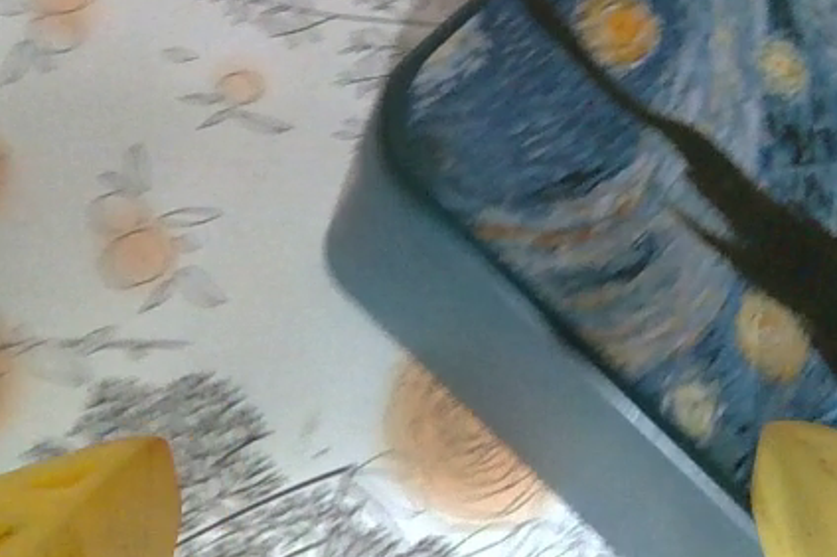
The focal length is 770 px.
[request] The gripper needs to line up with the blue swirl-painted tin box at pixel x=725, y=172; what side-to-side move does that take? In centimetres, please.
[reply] right: 3.7cm
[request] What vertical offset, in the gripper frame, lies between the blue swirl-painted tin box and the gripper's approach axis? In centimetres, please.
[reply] up: 2.7cm
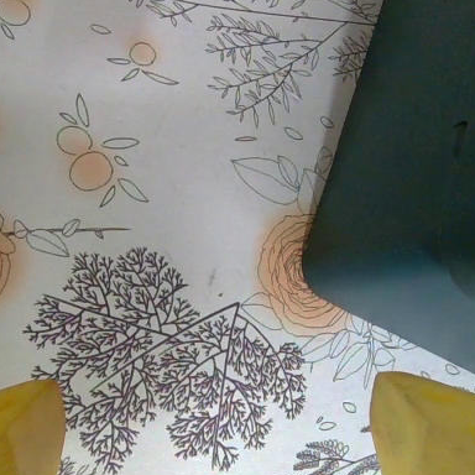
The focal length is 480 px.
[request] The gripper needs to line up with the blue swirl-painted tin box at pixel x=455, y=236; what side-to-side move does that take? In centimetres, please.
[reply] right: 4.8cm
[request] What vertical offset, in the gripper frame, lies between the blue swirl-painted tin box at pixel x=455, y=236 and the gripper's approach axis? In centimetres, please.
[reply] up: 2.8cm
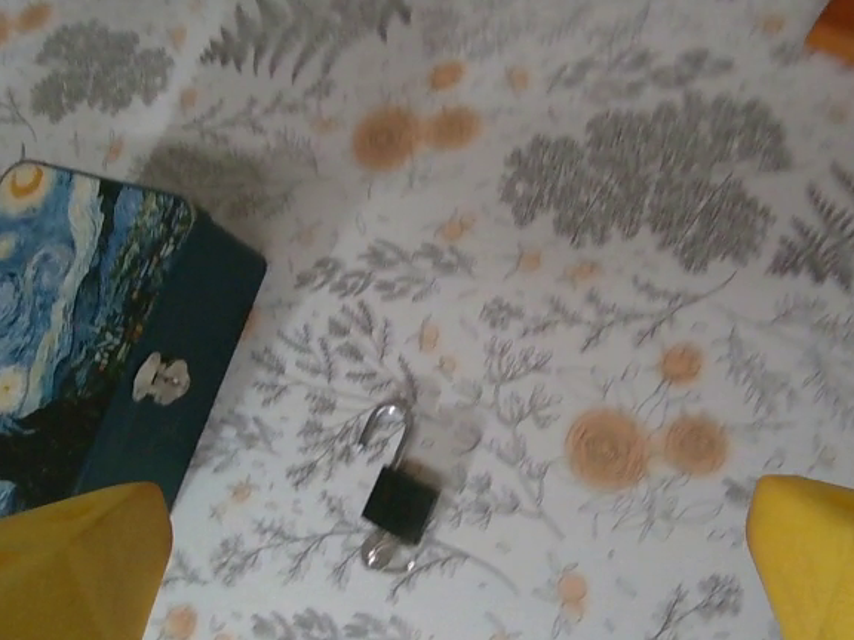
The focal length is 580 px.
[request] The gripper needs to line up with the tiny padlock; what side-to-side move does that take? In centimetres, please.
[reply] left: 2.6cm
